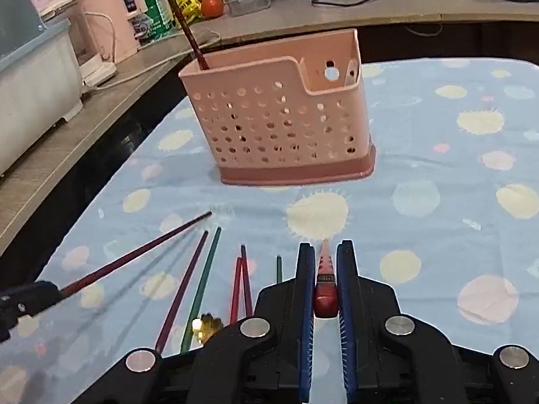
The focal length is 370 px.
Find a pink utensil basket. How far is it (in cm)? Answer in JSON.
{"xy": [281, 109], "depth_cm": 35.9}
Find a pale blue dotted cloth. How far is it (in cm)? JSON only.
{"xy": [499, 225], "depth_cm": 30.5}
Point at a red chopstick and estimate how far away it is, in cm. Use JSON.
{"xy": [172, 313], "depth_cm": 29.6}
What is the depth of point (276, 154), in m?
0.40
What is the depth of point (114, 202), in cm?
45.3
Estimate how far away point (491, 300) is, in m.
0.25
